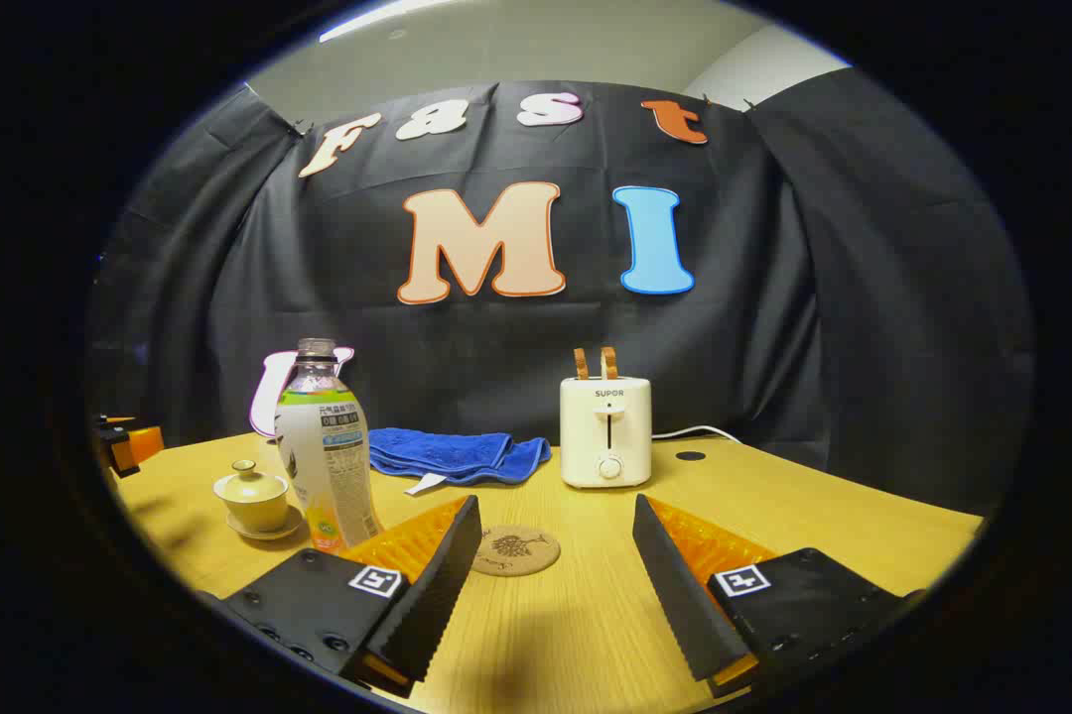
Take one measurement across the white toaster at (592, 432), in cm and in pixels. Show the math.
Physical size ≈ 12.7 cm
Edge pixels: (560, 432), (651, 432)
Size in pixels = 651 - 560 = 91 px
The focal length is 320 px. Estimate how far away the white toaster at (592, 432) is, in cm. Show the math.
Distance = focal length * physical size / size in pixels = 320 * 12.7 / 91 = 44.7 cm
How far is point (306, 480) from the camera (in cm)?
13.1
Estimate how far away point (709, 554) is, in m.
0.085
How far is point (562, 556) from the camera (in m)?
0.259
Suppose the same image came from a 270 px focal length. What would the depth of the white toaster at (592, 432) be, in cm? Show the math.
Distance = focal length * physical size / size in pixels = 270 * 12.7 / 91 = 37.7 cm
